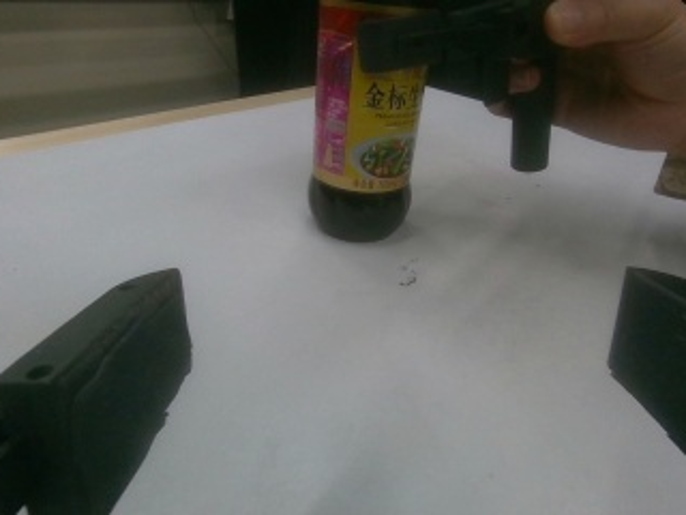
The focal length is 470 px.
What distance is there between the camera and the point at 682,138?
0.843 ft

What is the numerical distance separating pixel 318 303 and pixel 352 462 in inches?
3.53

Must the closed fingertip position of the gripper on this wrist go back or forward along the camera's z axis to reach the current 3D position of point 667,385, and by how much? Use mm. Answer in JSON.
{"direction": "back", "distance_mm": 35}

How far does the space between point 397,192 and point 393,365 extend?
0.371 ft

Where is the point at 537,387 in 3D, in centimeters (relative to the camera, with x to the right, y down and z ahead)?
(8.4, 5.6, 19.9)

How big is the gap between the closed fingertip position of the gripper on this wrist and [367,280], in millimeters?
144

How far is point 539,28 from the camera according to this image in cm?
21.4

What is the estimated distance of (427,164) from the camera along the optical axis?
414 millimetres

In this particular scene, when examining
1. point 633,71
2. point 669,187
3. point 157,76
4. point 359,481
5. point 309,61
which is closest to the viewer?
point 359,481

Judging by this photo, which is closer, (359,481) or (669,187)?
(359,481)

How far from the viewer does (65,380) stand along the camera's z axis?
2.20 inches

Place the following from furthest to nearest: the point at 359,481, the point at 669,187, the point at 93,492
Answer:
1. the point at 669,187
2. the point at 359,481
3. the point at 93,492

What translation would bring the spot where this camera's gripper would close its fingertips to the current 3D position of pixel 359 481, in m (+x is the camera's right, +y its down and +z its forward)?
(-0.007, 0.070, 0.045)

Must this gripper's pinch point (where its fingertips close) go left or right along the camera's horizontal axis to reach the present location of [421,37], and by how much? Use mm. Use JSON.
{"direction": "right", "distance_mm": 23}

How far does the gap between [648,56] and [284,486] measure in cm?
25.7

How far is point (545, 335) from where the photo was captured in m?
0.23

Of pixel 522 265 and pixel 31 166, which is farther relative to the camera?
pixel 31 166

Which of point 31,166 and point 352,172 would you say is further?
point 31,166

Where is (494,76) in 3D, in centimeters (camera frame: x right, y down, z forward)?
(8.0, -9.5, 24.2)

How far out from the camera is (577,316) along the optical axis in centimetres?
24.4

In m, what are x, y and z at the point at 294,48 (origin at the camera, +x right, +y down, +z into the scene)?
(-0.138, -0.601, 1.331)

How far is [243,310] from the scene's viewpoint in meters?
0.23

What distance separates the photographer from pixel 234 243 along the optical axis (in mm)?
277

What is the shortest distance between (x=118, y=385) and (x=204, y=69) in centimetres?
186.4

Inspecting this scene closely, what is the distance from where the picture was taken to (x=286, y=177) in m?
0.36

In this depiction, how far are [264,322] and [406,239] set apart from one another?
11.7 centimetres

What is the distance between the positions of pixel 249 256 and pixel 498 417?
157mm
